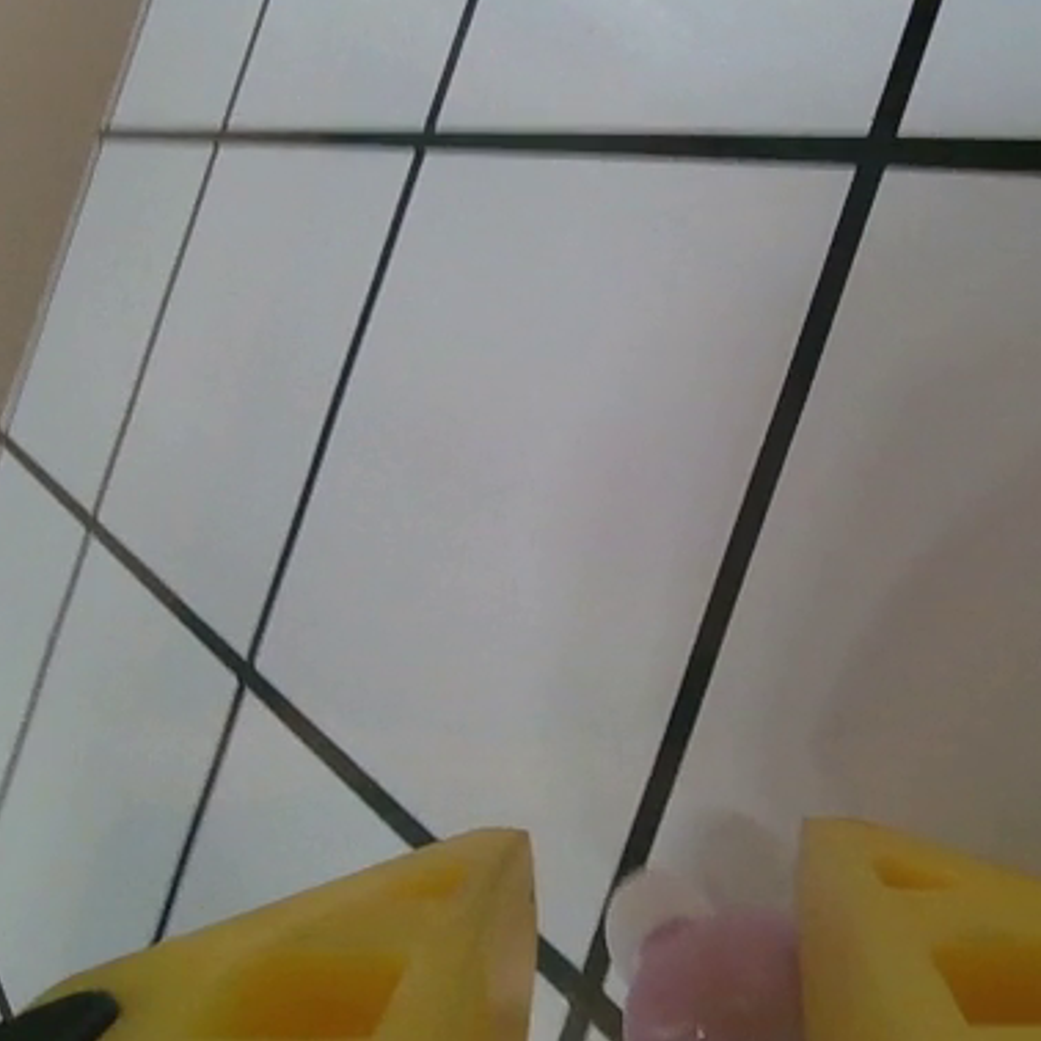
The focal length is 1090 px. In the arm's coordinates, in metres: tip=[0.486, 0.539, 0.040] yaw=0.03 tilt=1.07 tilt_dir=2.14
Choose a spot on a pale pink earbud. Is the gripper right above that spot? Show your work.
Pale pink earbud: pixel (714, 1003)
Where the gripper would land: (763, 883)
Gap right in the image ≈ -0.003 m
Gap up in the image ≈ -0.010 m
Image right, in the arm's axes = (cos(yaw), sin(yaw)) = (cos(0.03), sin(0.03)) = (1.000, 0.030)
Image up, in the arm's axes = (-sin(yaw), cos(yaw)) = (-0.030, 1.000)
Move = gap right × image right + gap up × image up = -0.003 × (1.000, 0.030) + (-0.010) × (-0.030, 1.000) = (-0.003, -0.010) m
New position = tip + move = (0.486, 0.539) + (-0.003, -0.010) = (0.483, 0.529) m
Distance to move = √((-0.003)² + (-0.010)²) = 0.010 m
Lined up (within 0.02 m)? 0.010 < 0.02, so yes
